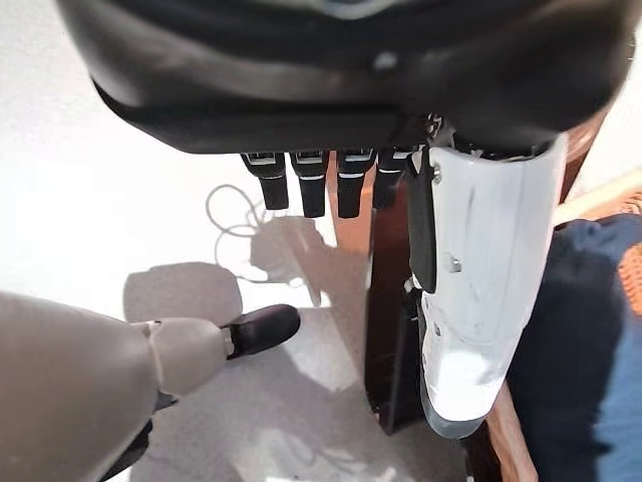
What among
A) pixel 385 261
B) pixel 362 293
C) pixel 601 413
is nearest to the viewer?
pixel 601 413

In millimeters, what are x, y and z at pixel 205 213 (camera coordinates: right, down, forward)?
(-200, -38, 511)

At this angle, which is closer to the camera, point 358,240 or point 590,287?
point 590,287

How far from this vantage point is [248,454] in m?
0.463

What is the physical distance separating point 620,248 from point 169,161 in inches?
21.74

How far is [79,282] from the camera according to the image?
46.6 cm

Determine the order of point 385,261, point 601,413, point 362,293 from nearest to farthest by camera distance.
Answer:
point 601,413 → point 385,261 → point 362,293

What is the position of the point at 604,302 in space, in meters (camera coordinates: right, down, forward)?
(0.137, 0.033, 0.160)

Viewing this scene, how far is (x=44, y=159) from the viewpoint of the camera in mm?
482

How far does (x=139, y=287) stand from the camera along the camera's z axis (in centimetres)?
47.8

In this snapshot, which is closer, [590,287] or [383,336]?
[590,287]

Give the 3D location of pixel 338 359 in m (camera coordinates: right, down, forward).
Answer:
(0.013, 0.196, 0.510)

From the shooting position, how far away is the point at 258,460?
46.4 cm

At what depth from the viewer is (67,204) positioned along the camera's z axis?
1.571 feet

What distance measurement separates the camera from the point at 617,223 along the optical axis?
0.558 ft

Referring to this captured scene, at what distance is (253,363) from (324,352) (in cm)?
11.0

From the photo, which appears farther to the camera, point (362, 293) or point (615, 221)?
point (362, 293)

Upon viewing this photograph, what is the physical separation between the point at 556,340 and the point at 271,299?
404mm

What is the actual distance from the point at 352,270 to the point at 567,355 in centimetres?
38.7

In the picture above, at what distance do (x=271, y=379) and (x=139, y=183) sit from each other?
36.5 centimetres

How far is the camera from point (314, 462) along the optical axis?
0.478m

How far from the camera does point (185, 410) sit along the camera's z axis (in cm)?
45.7

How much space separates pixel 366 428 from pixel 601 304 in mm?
438
